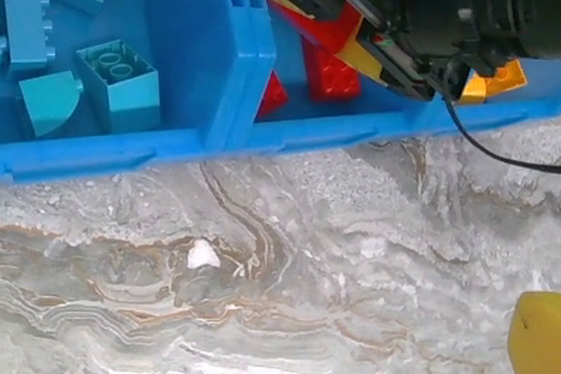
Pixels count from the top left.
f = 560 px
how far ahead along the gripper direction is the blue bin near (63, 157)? around 16.6 centimetres
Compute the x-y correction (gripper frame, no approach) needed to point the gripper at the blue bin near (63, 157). left: 8.6 centimetres / down: 6.5 centimetres
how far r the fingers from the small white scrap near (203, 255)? around 26.0 centimetres
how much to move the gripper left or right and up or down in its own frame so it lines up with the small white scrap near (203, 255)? left: 2.2 centimetres / down: 15.7 centimetres
